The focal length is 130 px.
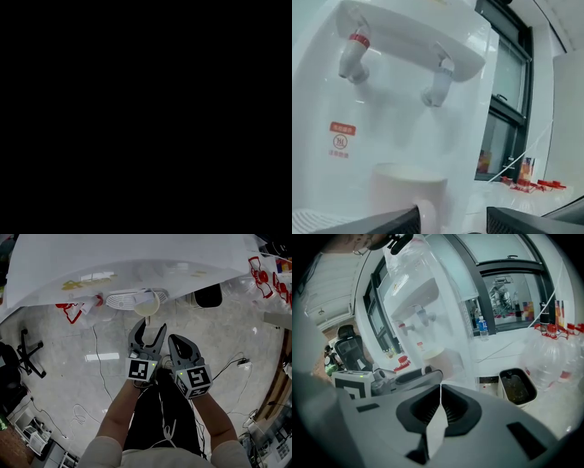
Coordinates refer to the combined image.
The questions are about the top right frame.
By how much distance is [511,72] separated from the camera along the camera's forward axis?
4.169ft

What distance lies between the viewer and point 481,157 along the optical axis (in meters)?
1.30

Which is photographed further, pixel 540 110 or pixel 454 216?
pixel 540 110

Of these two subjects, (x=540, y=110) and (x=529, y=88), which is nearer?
(x=540, y=110)

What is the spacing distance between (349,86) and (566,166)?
1.32 metres

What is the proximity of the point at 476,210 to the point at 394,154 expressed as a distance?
0.55m

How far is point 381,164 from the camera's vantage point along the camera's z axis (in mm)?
152

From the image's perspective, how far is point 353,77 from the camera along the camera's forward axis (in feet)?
0.49

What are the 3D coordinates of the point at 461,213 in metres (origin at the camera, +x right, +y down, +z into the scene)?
(0.032, 0.143, 0.154)

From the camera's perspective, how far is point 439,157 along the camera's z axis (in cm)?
17.6

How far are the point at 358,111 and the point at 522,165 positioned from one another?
1141 mm

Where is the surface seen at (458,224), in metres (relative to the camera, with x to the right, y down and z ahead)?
(0.028, 0.161, 0.149)

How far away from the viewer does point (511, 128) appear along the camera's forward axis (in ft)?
4.21

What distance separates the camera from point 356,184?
0.442 ft

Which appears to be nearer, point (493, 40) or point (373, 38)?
point (373, 38)

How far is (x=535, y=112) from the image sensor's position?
1126 mm

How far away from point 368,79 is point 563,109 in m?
1.41
